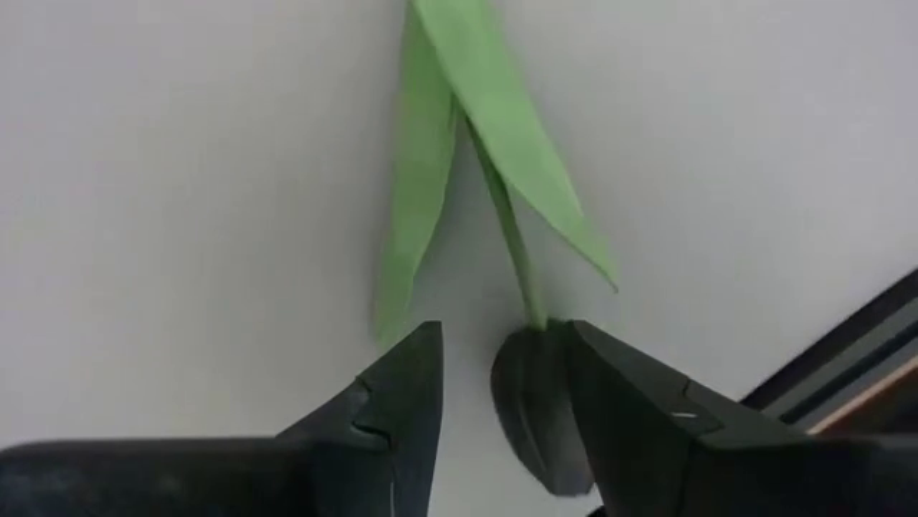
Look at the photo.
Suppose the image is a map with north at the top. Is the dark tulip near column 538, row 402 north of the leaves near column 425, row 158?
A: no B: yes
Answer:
A
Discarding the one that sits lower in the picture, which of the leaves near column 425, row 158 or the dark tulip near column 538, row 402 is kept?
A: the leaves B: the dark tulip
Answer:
A
